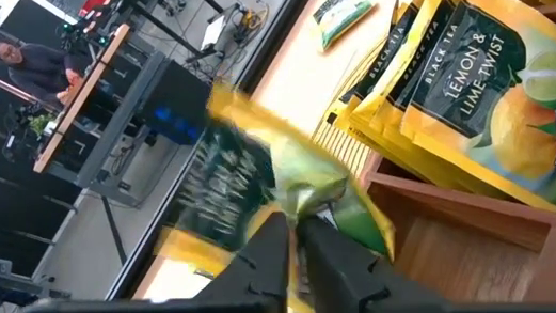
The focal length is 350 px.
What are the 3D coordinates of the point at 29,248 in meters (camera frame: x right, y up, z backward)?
(-3.091, -1.140, -4.120)

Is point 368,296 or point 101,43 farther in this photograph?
point 101,43

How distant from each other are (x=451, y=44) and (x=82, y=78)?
2.984 meters

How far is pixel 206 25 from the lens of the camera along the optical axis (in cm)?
342.0

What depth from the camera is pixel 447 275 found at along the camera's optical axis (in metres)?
0.146

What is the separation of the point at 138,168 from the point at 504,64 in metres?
3.475

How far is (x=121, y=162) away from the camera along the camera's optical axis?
2.928m

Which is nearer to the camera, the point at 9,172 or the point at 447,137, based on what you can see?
the point at 447,137

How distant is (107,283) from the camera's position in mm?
2612

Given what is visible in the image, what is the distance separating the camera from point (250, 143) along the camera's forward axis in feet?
0.349

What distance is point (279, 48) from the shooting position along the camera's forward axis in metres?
0.395

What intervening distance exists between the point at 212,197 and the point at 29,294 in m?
3.958

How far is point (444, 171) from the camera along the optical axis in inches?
4.89

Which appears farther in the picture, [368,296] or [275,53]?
[275,53]

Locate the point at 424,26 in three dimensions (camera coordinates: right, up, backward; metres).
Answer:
(0.052, 0.046, -0.126)

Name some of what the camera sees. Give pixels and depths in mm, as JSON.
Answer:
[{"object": "yellow sachet", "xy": [242, 176], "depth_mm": 107}]

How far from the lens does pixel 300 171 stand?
0.338 ft

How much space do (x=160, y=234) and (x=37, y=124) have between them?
265.7 centimetres
